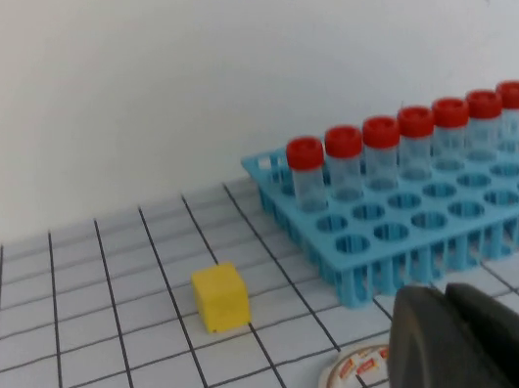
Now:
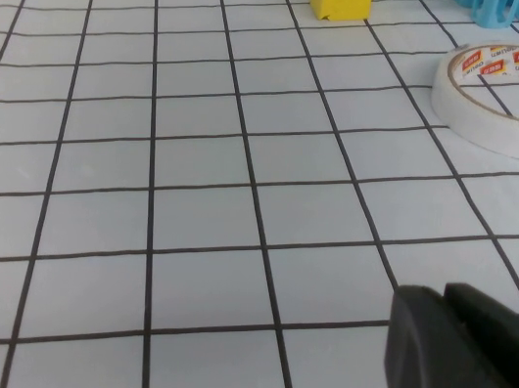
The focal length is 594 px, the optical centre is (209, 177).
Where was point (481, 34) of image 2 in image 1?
[350, 320]
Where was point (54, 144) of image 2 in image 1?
out of view
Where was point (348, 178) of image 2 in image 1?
out of view
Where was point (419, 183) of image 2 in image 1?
out of view
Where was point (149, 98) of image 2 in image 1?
out of view
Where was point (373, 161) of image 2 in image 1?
out of view
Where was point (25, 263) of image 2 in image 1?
out of view
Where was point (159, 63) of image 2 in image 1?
out of view
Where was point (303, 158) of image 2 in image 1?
out of view
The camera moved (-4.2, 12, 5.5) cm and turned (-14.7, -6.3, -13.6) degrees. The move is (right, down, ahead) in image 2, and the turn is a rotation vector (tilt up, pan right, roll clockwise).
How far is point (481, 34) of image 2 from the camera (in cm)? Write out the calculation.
Same point in image 1: (350, 320)
Lens distortion: small
Corrected for the turn = (350, 320) rotated by (14.7, 6.3, 13.6) degrees = (395, 205)
Disparity in y = 205 - 34 = 171 px
Pixels from centre = 205 - 177 = 28 px
Depth = (focal length * move down - pixels from centre * move ahead) / disparity = (594 * 12 - 28 * 5.5) / 171 = (7128 - 154) / 171 = 6974 / 171 = 40.8 cm
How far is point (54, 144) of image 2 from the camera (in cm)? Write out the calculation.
Same point in image 1: out of view, so can't triangulate
Depth: about 32.0 cm
